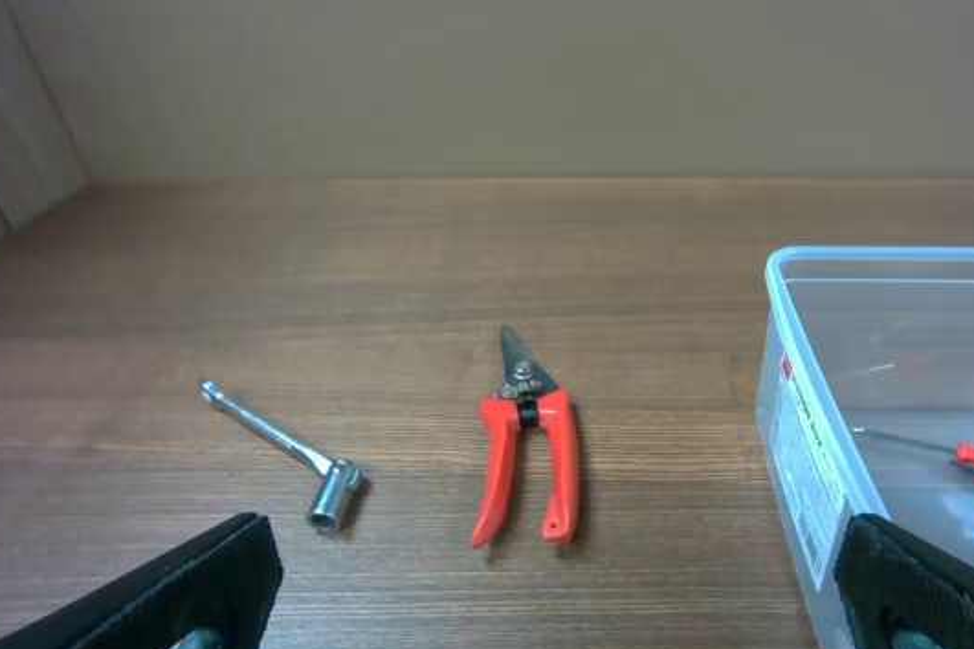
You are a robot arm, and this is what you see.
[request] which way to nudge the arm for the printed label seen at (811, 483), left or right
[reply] Right, no doubt.
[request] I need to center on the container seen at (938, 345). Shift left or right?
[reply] The container seen at (938, 345)? right.
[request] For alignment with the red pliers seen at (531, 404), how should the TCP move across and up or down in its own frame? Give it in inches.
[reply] The in-plane displacement from the gripper axis to the red pliers seen at (531, 404) amounts to 0.7 inches to the left and 4.5 inches down.
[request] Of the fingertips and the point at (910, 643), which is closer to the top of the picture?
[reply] The fingertips are nearer the top of the picture than the point at (910, 643).
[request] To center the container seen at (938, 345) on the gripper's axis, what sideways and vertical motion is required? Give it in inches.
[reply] To center the container seen at (938, 345) on the tool axis, the gripper moves 7.7 inches to the right and 2.7 inches down.
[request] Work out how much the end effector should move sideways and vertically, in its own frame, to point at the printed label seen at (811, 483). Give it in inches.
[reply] It's 3.5 inches to the right and 2.8 inches down in the gripper's frame.
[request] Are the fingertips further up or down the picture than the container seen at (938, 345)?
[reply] In the picture, the fingertips appear further down.
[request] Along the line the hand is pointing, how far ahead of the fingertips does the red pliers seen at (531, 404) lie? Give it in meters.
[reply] Still 0.215 meters.
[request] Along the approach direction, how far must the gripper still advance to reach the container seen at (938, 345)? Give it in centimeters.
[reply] 20.3 centimeters along the approach axis.
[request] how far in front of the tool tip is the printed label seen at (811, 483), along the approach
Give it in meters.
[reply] 0.097 meters forward.
